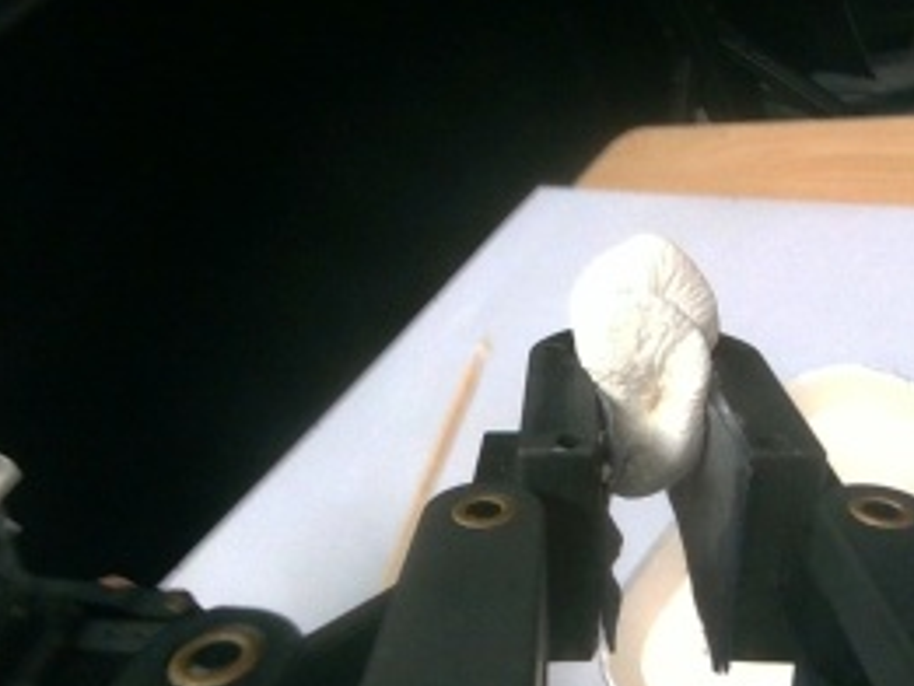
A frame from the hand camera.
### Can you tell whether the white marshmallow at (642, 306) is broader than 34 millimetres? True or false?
false

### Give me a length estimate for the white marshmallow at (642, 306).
32 millimetres

